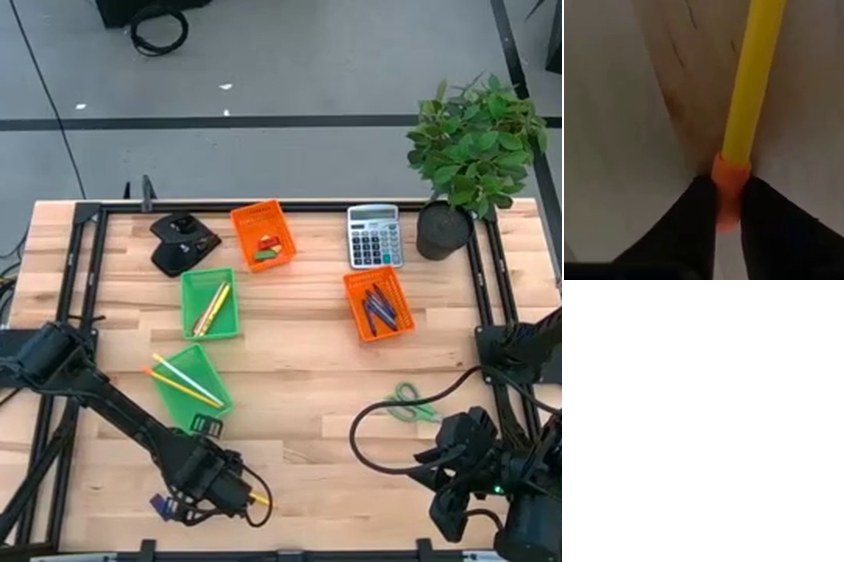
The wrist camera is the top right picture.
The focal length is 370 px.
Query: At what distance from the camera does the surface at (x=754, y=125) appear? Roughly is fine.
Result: 4 inches
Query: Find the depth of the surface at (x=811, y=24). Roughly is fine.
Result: 3 inches
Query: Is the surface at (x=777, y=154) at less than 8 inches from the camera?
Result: yes
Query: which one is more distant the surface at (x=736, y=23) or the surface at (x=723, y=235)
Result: the surface at (x=723, y=235)
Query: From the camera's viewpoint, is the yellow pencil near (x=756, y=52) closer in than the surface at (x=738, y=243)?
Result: yes
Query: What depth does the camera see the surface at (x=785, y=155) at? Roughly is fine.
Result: 4 inches
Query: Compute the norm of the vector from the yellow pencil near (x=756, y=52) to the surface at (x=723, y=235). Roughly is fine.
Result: 2 inches
